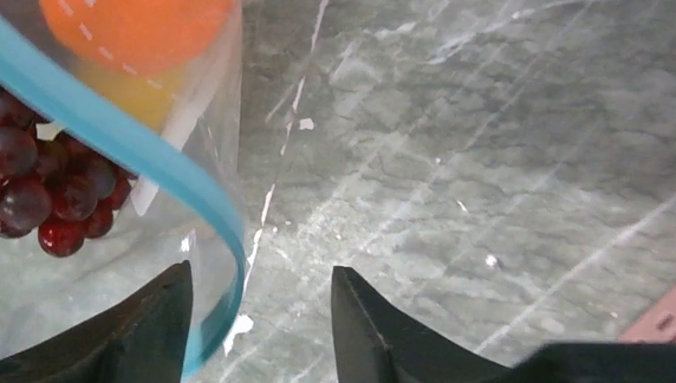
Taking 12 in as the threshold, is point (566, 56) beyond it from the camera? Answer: No.
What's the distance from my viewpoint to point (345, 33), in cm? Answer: ~25.0 cm.
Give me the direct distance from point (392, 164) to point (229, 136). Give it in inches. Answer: ~3.5 in.
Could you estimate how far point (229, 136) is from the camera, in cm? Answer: ~27.7 cm.
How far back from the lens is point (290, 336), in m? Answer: ~0.292 m.
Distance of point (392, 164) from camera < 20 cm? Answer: No.
